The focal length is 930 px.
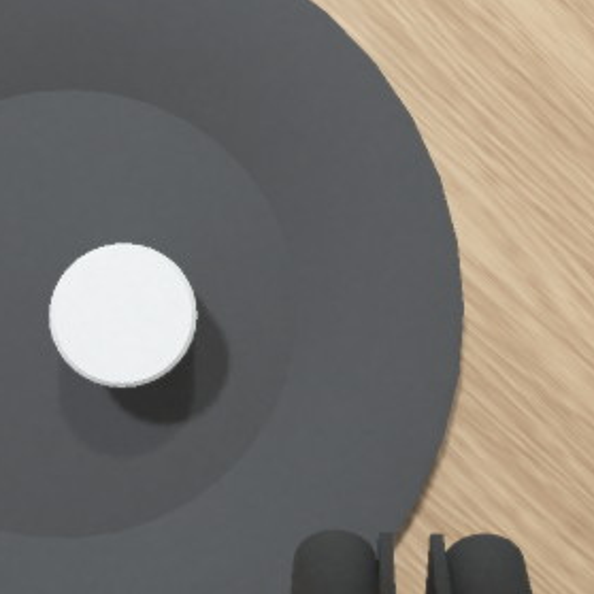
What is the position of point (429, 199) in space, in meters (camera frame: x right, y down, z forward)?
(0.039, -0.028, 0.267)

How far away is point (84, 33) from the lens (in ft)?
0.850

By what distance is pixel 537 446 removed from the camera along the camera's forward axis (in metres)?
0.291

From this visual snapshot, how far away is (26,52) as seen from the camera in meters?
0.259

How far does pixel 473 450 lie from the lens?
289mm

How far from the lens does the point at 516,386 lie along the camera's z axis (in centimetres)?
29.0

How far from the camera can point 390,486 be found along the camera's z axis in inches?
10.61

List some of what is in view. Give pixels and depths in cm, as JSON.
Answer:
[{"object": "cylinder", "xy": [122, 316], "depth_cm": 23.2}]

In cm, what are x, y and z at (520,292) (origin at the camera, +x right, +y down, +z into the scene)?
(7.0, -0.1, 28.9)

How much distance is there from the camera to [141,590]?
266 mm

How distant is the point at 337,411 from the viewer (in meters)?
0.272
